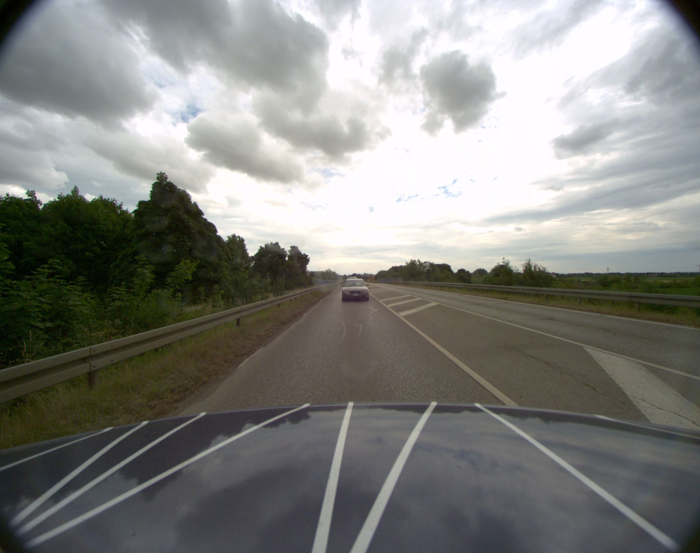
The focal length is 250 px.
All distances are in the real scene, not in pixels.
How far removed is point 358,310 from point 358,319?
94.7 inches

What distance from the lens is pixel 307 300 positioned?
1522 cm

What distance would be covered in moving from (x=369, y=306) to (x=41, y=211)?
22118 millimetres

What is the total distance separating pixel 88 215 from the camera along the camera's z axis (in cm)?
1582

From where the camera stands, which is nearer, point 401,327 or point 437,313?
point 401,327

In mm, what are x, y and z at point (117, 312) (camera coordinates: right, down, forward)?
(-5364, 769, 5628)

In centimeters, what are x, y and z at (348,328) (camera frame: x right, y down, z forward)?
(-9, 160, 795)

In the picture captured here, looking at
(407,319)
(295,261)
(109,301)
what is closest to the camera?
(109,301)

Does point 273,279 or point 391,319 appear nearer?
point 391,319

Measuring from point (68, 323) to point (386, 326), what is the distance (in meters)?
7.37

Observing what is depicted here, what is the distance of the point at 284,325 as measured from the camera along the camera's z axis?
8.21m

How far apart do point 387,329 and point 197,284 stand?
11445 mm

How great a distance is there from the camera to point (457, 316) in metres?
9.51

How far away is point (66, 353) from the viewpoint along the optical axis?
14.7ft

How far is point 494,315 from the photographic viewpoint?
933cm

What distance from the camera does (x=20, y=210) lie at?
1522cm

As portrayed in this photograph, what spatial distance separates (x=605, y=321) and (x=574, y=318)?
756mm

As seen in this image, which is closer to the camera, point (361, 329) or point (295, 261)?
point (361, 329)

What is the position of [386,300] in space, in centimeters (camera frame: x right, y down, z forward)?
(234, 143, 1651)

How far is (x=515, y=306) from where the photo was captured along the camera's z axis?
11793 mm

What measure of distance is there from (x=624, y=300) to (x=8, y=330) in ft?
49.3

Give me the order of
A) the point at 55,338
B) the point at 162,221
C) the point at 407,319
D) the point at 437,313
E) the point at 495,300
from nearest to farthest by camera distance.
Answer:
the point at 55,338
the point at 407,319
the point at 437,313
the point at 162,221
the point at 495,300

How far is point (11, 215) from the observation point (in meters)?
14.9
